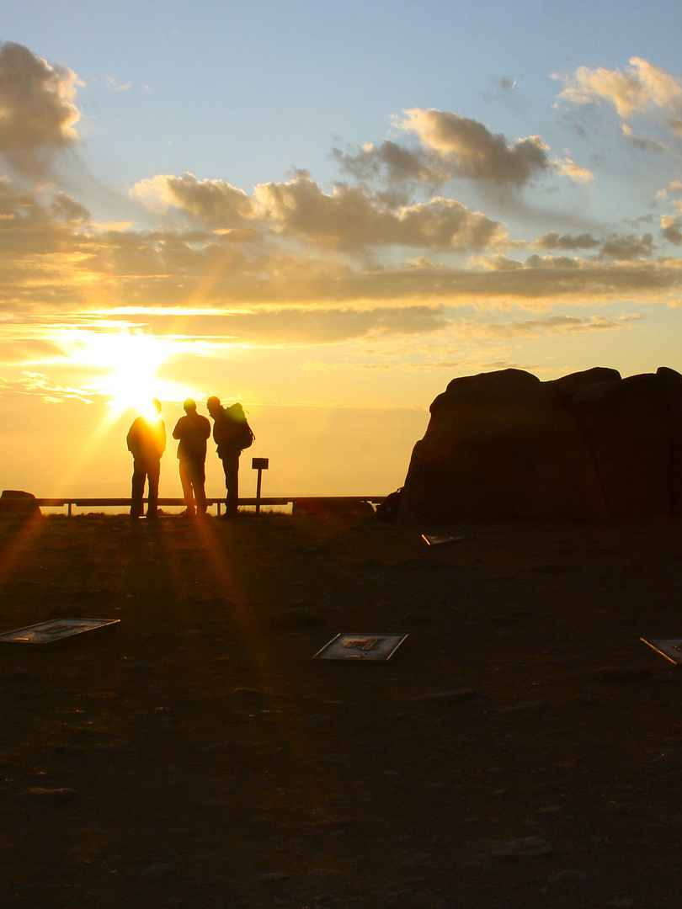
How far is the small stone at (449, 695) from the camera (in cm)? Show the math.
Edge pixels: (414, 698), (476, 693)
Actual size ≈ 31.8 cm
Apparent size = √((476 - 414)² + (698 - 693)²) = 62 px
Focal length ≈ 1030 px
Depth = focal length · actual size / apparent size = 1030 · 31.8 / 62 = 528.3 cm
